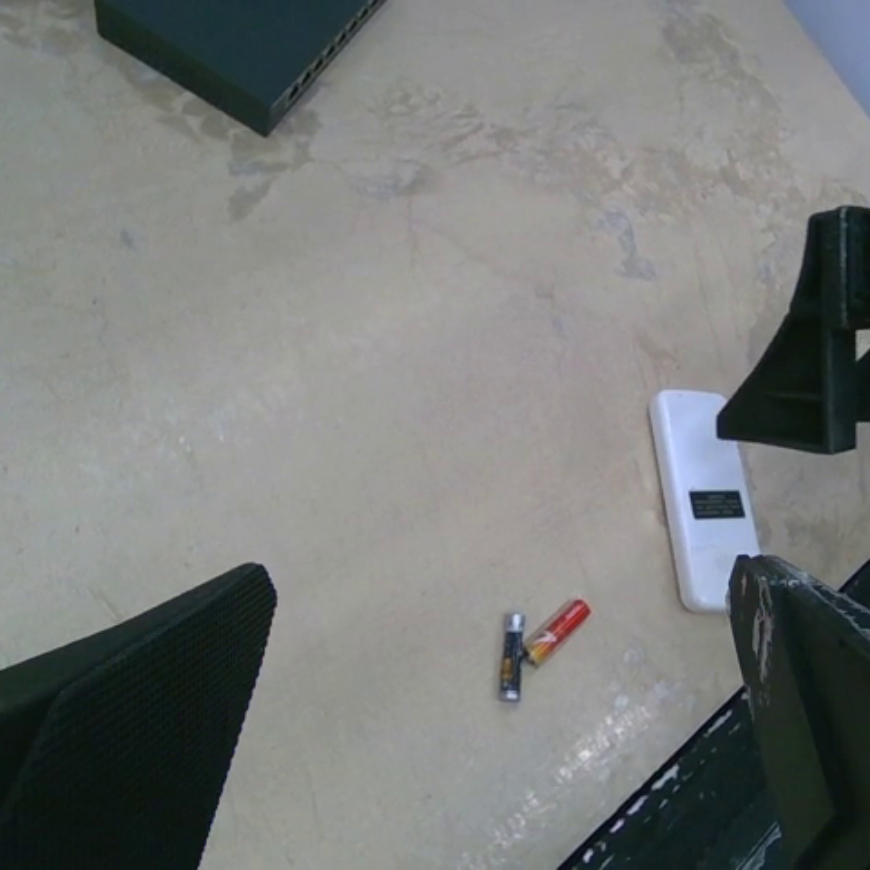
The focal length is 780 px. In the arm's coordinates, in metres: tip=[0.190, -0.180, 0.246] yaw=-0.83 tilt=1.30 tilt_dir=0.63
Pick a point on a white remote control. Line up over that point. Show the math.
White remote control: at (707, 506)
Going straight down, the gripper lands at: (325, 700)
Error right in the image ≈ 0.200 m
Error up in the image ≈ 0.115 m
Image right, in the arm's axes = (cos(yaw), sin(yaw)) = (cos(-0.83), sin(-0.83)) = (0.675, -0.738)
Image up, in the arm's axes = (-sin(yaw), cos(yaw)) = (0.738, 0.675)
Move = error right × image right + error up × image up = 0.200 × (0.675, -0.738) + 0.115 × (0.738, 0.675) = (0.220, -0.070) m
Goal = tip + move = (0.190, -0.180) + (0.220, -0.070) = (0.410, -0.250) m
Length of the move = √(0.220² + (-0.070)²) = 0.231 m
Already lined up (within 0.02 m)? 0.231 ≥ 0.02, so no
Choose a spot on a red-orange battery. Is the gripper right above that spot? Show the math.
Red-orange battery: at (559, 626)
Going straight down, the gripper lands at: (325, 700)
Error right in the image ≈ 0.110 m
Error up in the image ≈ 0.040 m
Image right, in the arm's axes = (cos(yaw), sin(yaw)) = (cos(-0.83), sin(-0.83)) = (0.675, -0.738)
Image up, in the arm's axes = (-sin(yaw), cos(yaw)) = (0.738, 0.675)
Move = error right × image right + error up × image up = 0.110 × (0.675, -0.738) + 0.040 × (0.738, 0.675) = (0.104, -0.054) m
Goal = tip + move = (0.190, -0.180) + (0.104, -0.054) = (0.294, -0.234) m
Length of the move = √(0.104² + (-0.054)²) = 0.117 m
Lined up (within 0.02 m)? 0.117 ≥ 0.02, so no
